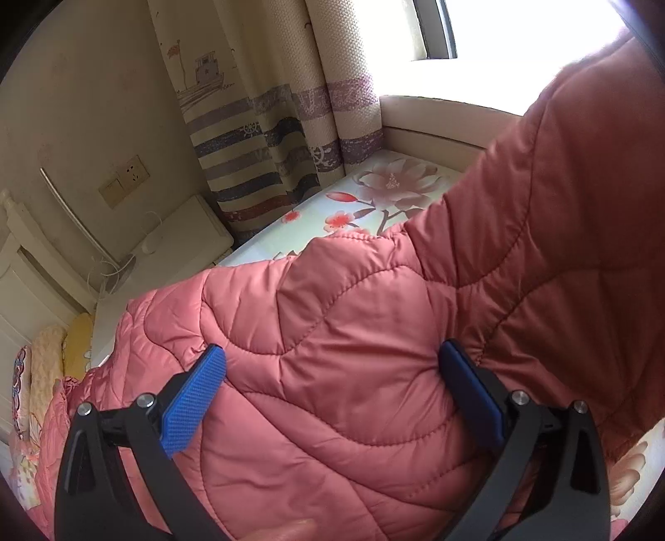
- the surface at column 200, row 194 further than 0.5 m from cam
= Yes
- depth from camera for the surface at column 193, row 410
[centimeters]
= 7.6
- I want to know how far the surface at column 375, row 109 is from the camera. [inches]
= 8.4
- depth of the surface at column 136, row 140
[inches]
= 21.8
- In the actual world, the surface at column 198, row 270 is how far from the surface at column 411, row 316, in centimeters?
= 54.4
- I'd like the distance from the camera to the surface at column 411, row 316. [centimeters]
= 10.7
